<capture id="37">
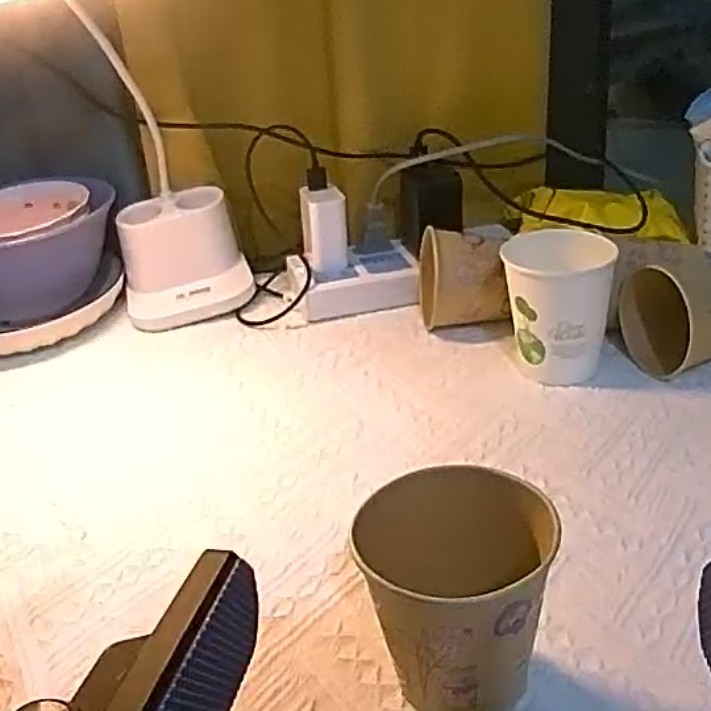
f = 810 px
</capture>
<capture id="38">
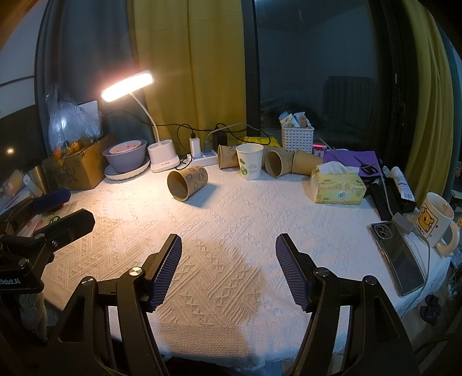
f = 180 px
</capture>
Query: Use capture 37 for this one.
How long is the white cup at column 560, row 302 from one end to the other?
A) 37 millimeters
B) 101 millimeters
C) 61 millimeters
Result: B
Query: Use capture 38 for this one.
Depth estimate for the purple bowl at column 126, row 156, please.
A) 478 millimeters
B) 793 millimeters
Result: A
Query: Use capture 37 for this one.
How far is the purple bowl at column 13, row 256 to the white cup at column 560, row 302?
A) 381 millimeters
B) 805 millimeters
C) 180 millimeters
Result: A
